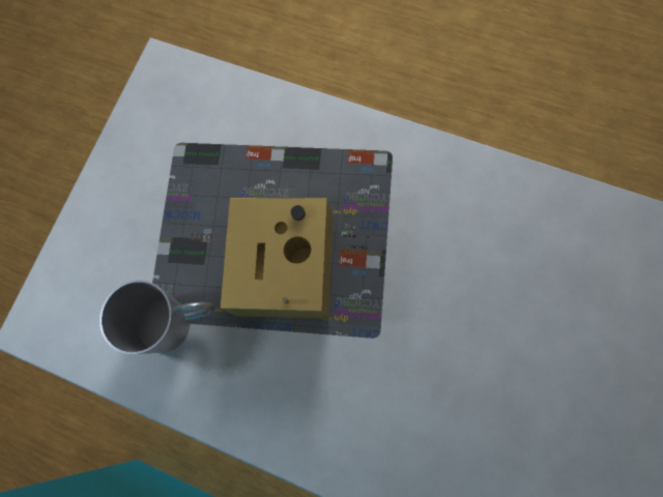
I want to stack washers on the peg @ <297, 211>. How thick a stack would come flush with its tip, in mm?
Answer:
About 9 mm.
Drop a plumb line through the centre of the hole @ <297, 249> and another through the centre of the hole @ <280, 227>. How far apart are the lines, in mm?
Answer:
About 37 mm.
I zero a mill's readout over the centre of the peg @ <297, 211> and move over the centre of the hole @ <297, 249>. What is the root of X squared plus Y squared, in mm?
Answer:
About 47 mm.
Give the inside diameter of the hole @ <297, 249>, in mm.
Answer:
About 36 mm.
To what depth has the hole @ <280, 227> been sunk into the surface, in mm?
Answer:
About 13 mm.
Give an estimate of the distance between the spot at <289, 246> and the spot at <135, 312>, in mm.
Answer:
About 234 mm.
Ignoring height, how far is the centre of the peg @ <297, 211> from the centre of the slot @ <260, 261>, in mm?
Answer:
About 78 mm.
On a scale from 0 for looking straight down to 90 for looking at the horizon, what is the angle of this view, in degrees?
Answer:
About 15°.
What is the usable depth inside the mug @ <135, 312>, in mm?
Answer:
About 88 mm.
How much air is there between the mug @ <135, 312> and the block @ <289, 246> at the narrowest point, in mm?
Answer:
About 18 mm.
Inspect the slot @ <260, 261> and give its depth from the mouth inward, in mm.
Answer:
About 20 mm.
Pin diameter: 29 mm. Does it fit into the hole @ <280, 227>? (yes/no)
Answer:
No.
